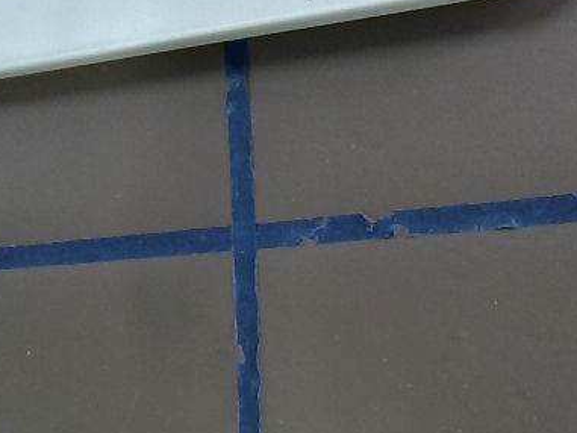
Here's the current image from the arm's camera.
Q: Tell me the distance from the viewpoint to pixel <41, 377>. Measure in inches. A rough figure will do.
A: 12 inches or so.
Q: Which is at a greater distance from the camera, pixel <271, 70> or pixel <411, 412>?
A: pixel <271, 70>
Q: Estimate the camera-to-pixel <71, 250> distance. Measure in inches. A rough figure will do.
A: Looks like 12 inches.
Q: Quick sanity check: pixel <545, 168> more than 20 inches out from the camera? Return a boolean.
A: False
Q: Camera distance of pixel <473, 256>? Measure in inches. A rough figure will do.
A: Roughly 9 inches from the viewpoint.
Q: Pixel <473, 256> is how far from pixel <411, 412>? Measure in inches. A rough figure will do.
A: Just about 2 inches.
